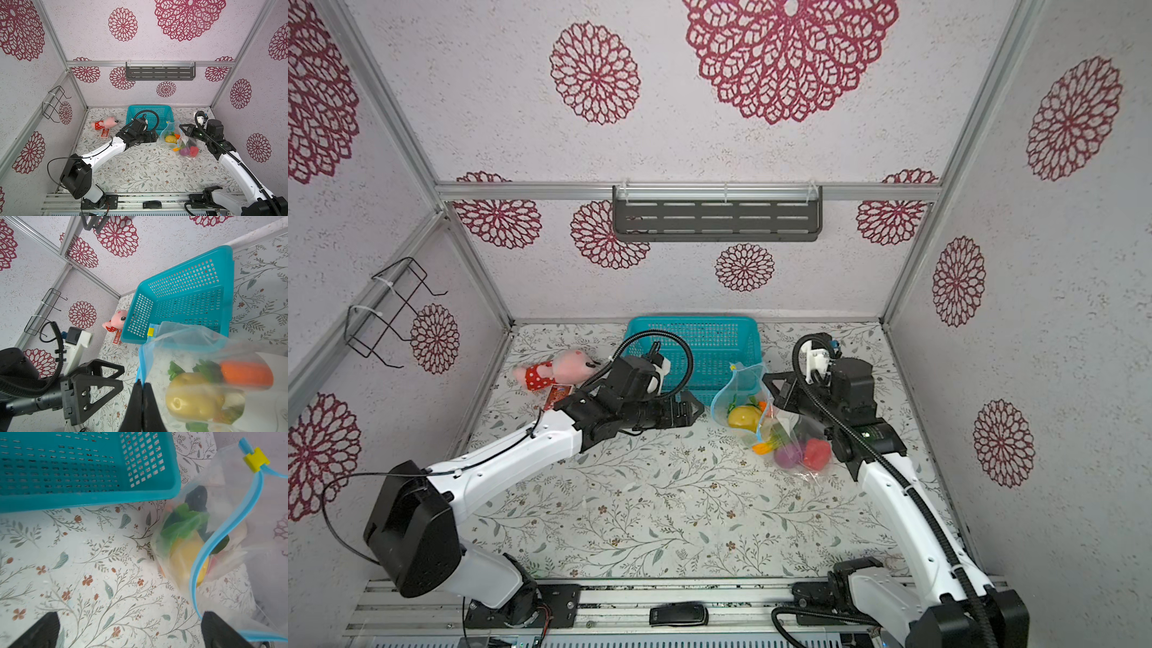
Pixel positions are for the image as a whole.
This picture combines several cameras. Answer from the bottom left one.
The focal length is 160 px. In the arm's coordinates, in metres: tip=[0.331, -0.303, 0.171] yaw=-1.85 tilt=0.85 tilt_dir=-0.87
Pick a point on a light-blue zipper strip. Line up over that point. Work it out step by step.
Light-blue zipper strip: at (256, 496)
Spot straight below the gripper: (67, 588)
Gap right in the image ≈ 0.097 m
Gap up in the image ≈ 0.083 m
Image right, in the arm's axes = (cos(yaw), sin(yaw)) = (cos(-1.85), sin(-1.85)) = (-0.276, -0.961)
Image up, in the arm's axes = (-sin(yaw), cos(yaw)) = (0.961, -0.276)
Move = gap right × image right + gap up × image up = 0.097 × (-0.276, -0.961) + 0.083 × (0.961, -0.276) = (0.053, -0.116) m
Target = tip + move = (0.331, -0.303) + (0.053, -0.116) = (0.384, -0.419) m
Distance to move = √(0.053² + (-0.116)²) = 0.128 m
Lined up before moving (within 0.02 m)? 0.128 ≥ 0.02, so no
